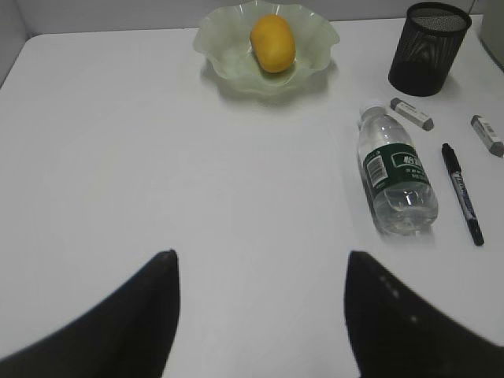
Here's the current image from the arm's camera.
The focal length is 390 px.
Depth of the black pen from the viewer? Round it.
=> That's 47 cm.
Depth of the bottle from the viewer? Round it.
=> That's 38 cm.
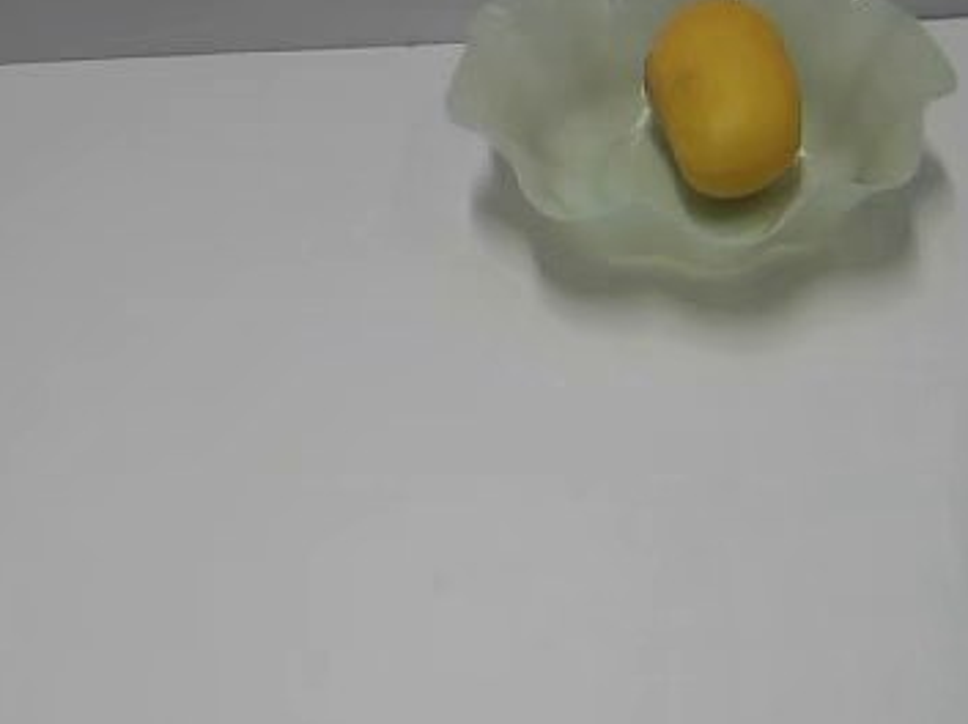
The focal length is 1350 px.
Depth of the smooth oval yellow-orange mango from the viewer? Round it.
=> That's 56 cm.
